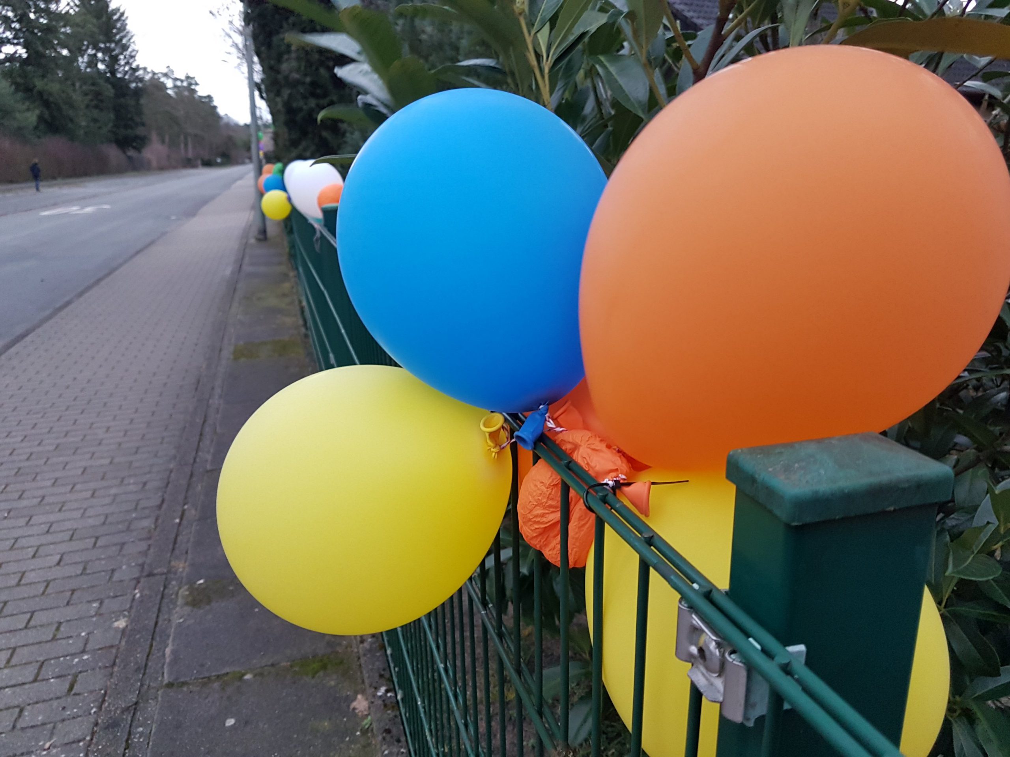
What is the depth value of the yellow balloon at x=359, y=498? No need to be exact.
673 mm
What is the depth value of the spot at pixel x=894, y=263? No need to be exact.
472 mm
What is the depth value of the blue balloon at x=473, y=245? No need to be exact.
600 mm
